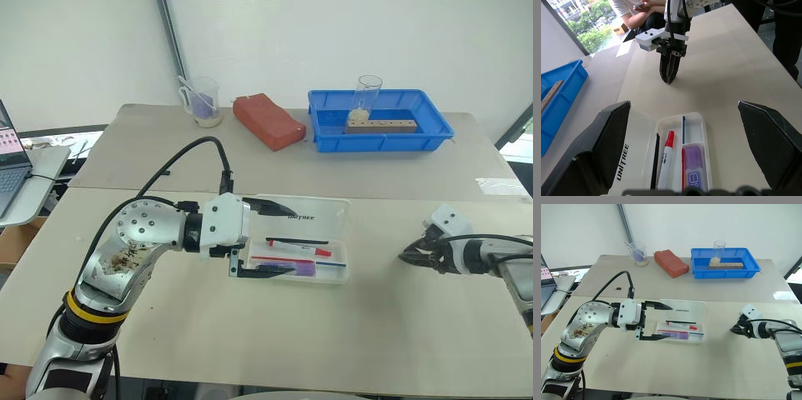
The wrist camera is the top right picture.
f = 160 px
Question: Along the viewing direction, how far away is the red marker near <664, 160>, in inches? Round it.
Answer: About 10 in

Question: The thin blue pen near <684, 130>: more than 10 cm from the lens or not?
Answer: Yes

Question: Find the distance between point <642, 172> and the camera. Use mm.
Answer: About 245 mm

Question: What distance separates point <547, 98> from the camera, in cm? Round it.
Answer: About 52 cm

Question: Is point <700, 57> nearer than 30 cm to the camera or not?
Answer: No

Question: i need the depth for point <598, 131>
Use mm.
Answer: About 66 mm

